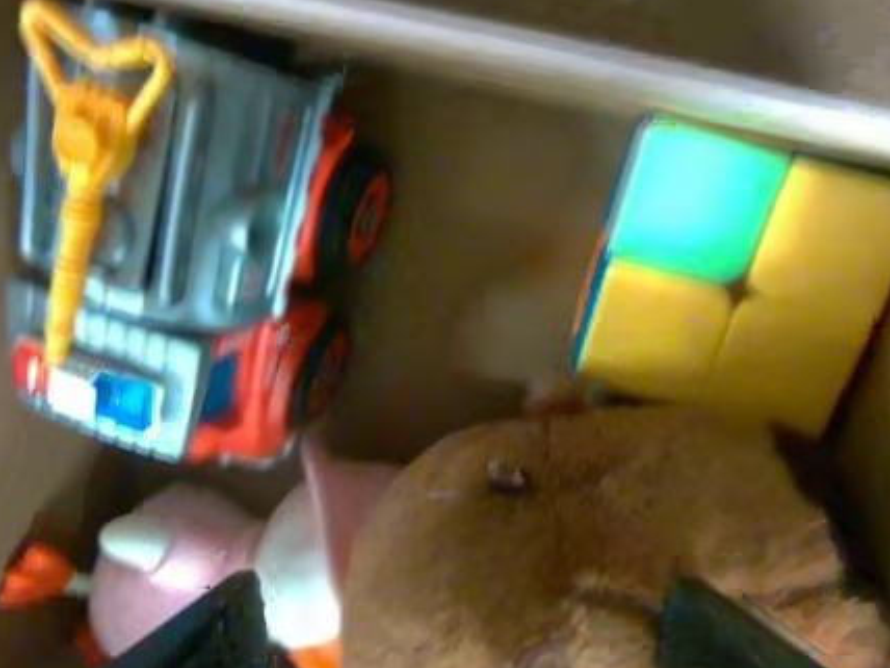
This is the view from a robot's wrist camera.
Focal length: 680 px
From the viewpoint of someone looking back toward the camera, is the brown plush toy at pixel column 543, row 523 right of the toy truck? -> No
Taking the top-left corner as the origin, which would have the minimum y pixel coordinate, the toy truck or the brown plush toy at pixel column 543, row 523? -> The toy truck
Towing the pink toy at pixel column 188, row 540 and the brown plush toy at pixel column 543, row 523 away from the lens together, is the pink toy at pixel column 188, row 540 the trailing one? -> No
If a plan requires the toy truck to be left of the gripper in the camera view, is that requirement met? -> Yes
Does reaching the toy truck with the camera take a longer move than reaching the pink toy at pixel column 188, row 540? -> No
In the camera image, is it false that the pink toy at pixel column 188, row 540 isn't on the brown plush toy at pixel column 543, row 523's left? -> Yes
